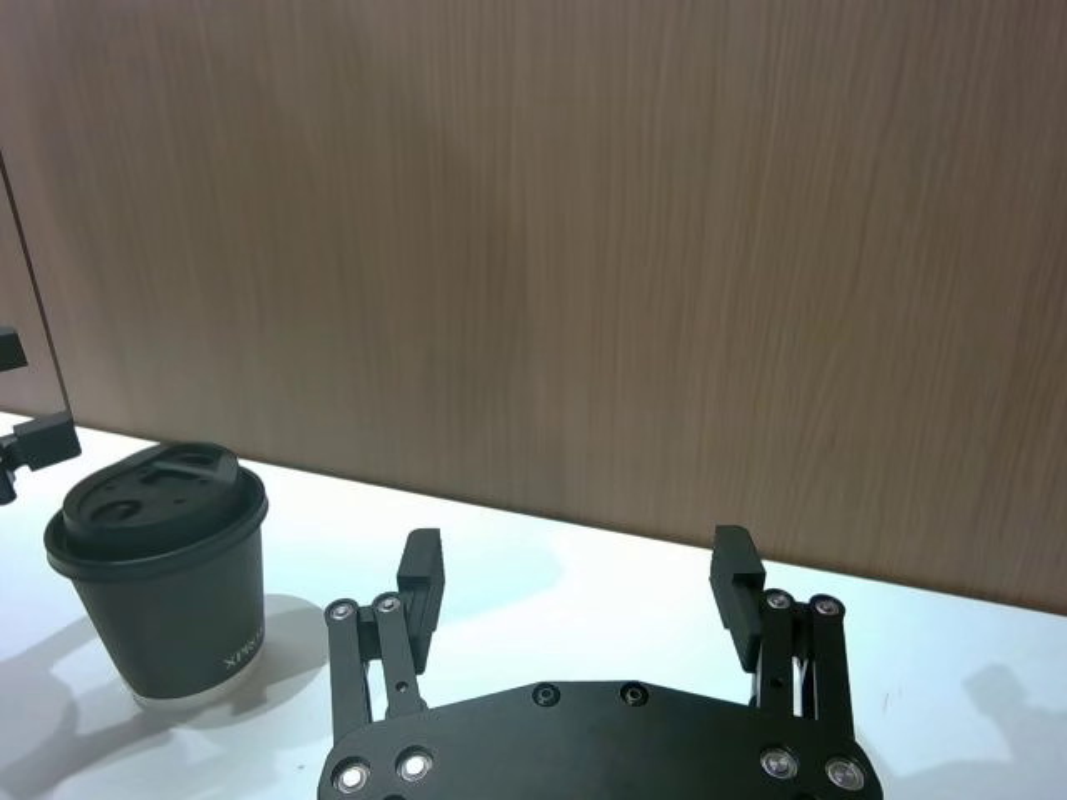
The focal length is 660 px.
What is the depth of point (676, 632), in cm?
35.9
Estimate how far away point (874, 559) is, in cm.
39.9
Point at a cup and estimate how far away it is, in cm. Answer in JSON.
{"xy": [157, 545], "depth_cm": 26.6}
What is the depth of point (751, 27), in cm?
31.9
